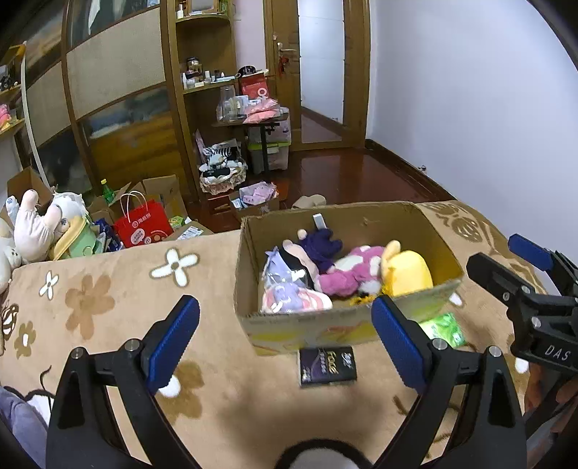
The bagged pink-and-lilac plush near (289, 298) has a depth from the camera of 23.3 centimetres.
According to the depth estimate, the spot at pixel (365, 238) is 31.9 centimetres from the camera.
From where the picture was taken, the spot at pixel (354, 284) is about 27.9 centimetres away.
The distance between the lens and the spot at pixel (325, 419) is 18.2 centimetres.
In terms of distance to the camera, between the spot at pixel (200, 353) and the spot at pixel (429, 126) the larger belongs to the spot at pixel (429, 126).
